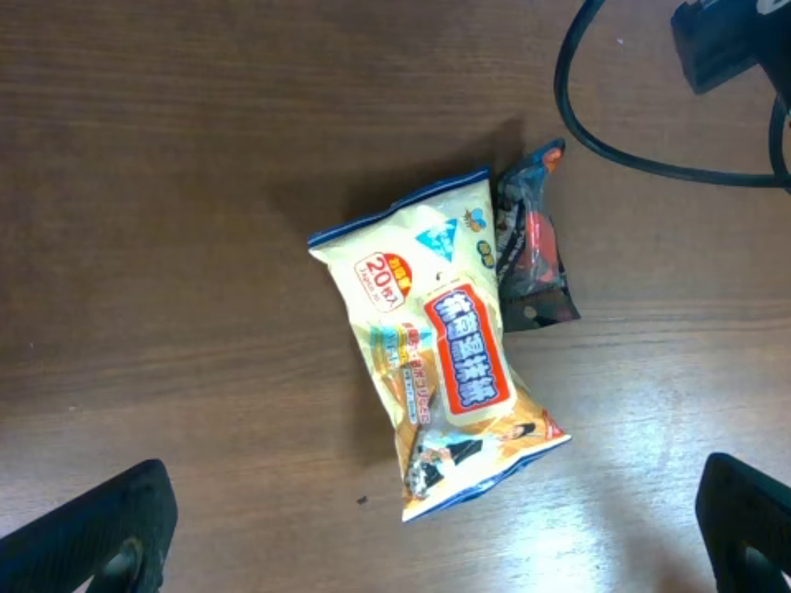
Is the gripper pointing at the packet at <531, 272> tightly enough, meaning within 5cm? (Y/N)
N
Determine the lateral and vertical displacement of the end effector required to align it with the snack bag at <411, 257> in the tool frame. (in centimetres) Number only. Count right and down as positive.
[-1.9, 6.1]
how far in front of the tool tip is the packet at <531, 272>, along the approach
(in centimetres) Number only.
28.0
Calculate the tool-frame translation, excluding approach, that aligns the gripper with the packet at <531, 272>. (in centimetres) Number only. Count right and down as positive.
[6.5, 7.9]
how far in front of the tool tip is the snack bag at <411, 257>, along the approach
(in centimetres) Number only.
26.3
